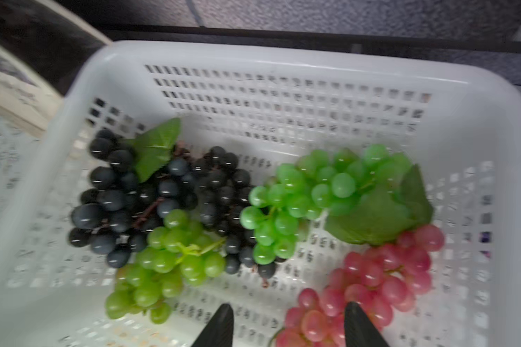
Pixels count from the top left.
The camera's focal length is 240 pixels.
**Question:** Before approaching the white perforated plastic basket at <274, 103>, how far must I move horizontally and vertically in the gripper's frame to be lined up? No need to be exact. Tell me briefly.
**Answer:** Shift 0.01 m to the left and 0.05 m up.

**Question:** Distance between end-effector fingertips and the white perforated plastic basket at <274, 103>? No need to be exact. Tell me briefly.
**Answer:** It measures 0.17 m.

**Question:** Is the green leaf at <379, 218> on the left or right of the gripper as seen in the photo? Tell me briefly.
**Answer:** Going by the photo, right.

